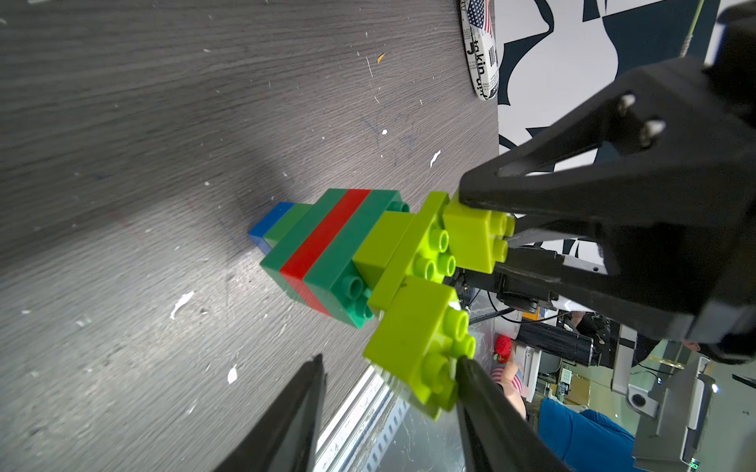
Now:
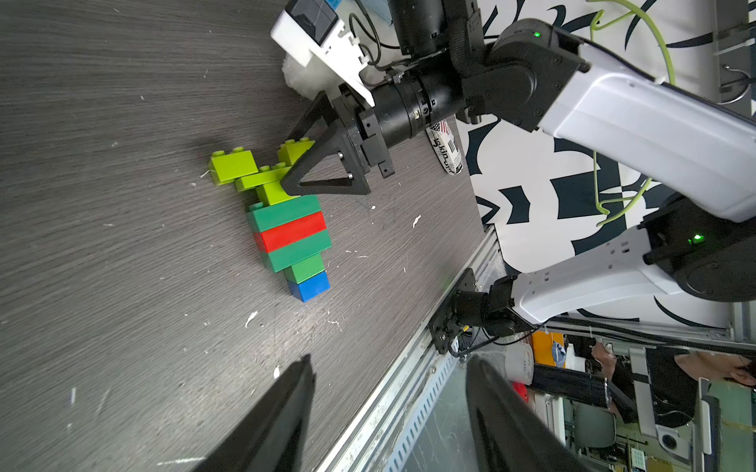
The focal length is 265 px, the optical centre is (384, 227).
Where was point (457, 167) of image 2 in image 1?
[492, 89]
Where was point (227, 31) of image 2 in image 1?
out of view
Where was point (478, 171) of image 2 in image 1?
[507, 101]
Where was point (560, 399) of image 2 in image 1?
[540, 352]
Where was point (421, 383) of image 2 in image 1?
hidden
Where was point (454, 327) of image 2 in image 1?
[459, 287]
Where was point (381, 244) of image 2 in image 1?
[390, 187]
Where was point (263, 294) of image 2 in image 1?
[203, 263]
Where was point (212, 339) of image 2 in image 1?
[98, 349]
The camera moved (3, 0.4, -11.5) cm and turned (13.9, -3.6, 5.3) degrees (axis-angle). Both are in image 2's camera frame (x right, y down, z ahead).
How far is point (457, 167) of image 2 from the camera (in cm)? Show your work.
In image 1: (492, 89)
Lens distortion: small, but non-square pixels can throw off triangulation
Estimated depth ~ 56.7 cm
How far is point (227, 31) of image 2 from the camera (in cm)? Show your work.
In image 1: out of view, so can't triangulate
Estimated depth ~ 26.7 cm
